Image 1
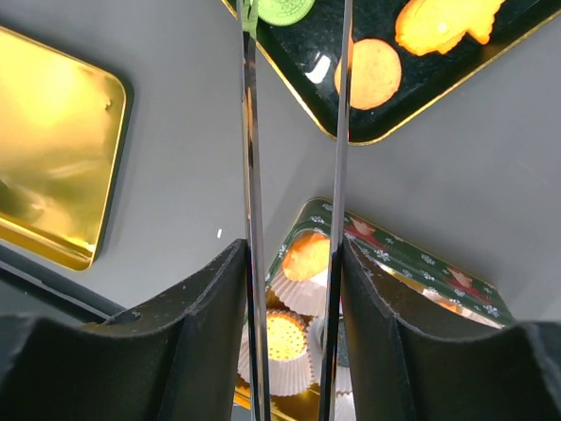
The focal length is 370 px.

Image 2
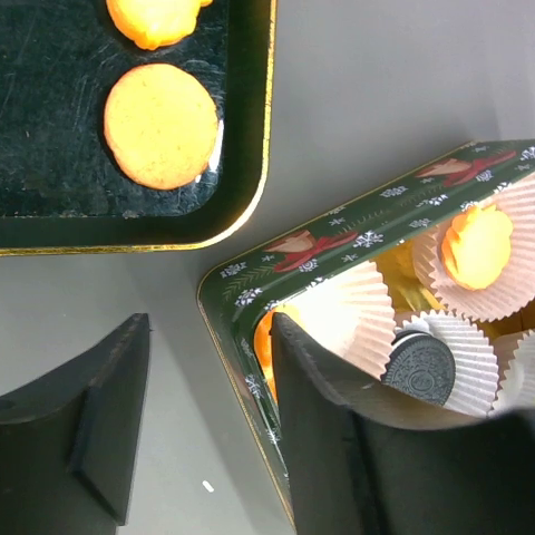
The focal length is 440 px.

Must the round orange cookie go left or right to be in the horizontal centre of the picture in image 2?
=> right
